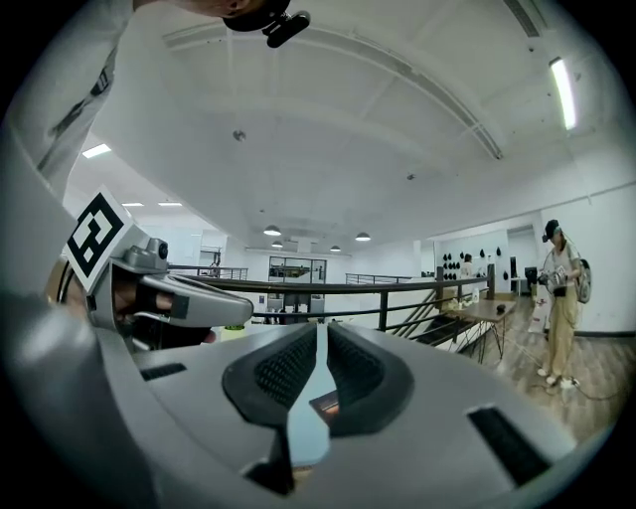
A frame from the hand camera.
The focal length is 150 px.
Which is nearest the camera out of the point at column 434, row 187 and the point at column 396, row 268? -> The point at column 434, row 187
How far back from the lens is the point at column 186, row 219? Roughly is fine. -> About 4.3 m
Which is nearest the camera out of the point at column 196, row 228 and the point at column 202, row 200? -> The point at column 202, row 200
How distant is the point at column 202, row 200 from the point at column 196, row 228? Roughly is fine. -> About 2.9 m
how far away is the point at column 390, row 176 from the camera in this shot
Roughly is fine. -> About 3.4 m
